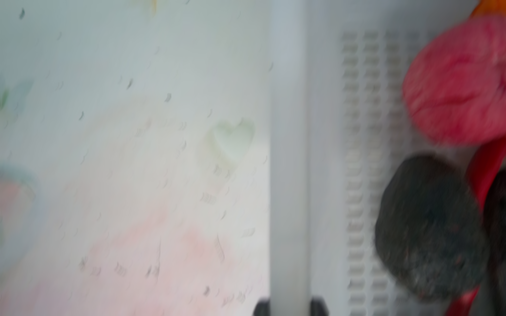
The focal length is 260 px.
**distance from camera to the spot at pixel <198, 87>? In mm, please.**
220 mm

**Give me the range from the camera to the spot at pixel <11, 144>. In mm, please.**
242 mm

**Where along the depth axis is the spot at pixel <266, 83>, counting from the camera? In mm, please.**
210 mm

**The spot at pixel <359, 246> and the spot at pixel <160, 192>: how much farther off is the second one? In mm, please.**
34 mm

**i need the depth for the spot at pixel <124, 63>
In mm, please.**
233 mm

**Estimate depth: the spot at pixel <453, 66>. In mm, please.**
130 mm

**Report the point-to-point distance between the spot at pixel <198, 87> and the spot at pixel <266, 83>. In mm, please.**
55 mm

